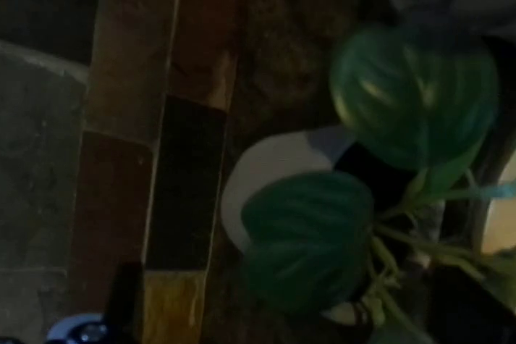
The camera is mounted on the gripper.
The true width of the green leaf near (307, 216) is 4 cm.
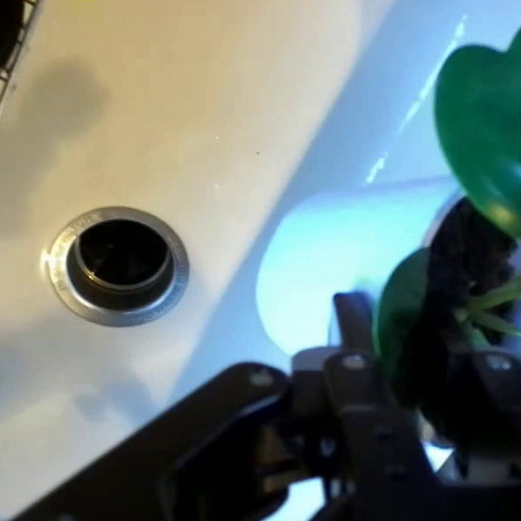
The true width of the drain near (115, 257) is 11 cm.
